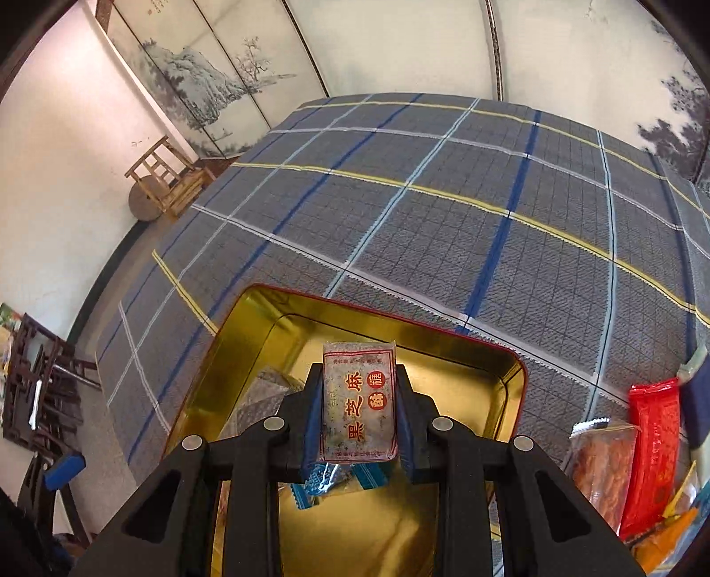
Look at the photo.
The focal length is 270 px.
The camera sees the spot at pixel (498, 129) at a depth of 264 millimetres.
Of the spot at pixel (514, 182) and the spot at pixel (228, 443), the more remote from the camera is the spot at pixel (514, 182).
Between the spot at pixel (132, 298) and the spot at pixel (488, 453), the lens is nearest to the spot at pixel (488, 453).
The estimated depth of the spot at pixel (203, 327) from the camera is 238 millimetres.
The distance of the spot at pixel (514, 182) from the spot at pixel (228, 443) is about 289 millimetres.
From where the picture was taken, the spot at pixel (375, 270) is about 211 millimetres away.
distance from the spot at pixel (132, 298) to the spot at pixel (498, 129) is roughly 585 millimetres
